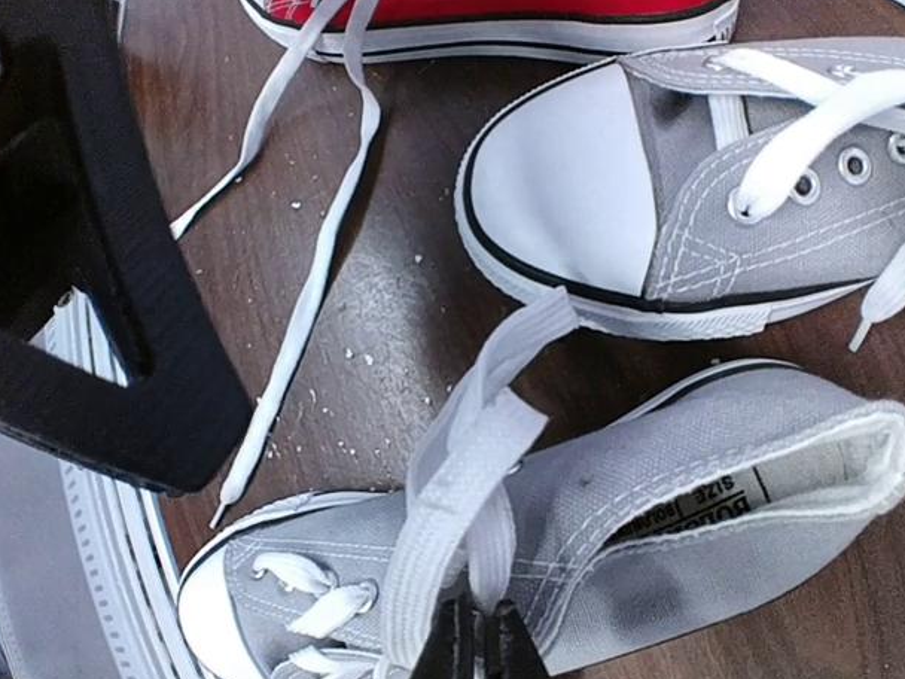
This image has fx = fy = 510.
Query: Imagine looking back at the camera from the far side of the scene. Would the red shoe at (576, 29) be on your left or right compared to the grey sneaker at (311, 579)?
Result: Left.
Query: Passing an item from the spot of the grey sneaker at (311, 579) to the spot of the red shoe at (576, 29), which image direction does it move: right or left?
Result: Right.
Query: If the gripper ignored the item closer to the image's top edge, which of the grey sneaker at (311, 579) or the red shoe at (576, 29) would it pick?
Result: The grey sneaker.
